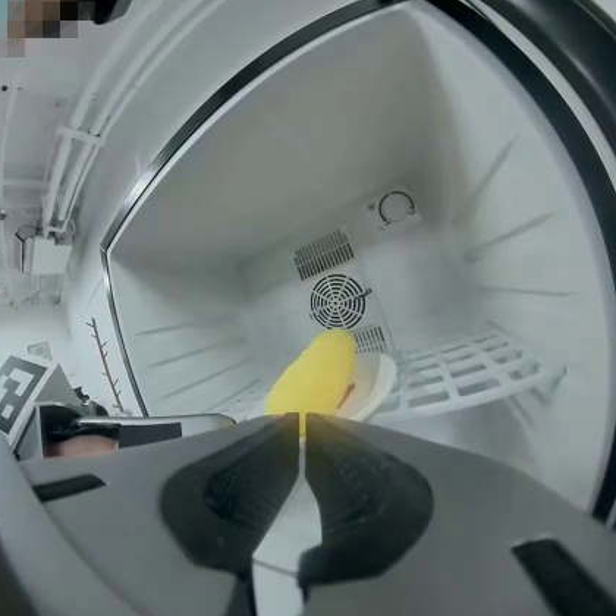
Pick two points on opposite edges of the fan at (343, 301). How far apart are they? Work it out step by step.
Real size ~ 7.9 cm
Edges: (311, 301), (365, 301)
Size in pixels = 365 - 311 = 54 px
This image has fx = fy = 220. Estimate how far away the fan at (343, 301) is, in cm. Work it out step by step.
Distance from the camera = focal length * real size / size in pixels = 220 * 7.9 / 54 = 32.2 cm
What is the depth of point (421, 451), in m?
0.063
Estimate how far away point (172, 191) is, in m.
0.171
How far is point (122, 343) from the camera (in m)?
0.212
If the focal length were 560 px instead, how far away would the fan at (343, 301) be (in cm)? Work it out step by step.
Distance from the camera = focal length * real size / size in pixels = 560 * 7.9 / 54 = 81.9 cm
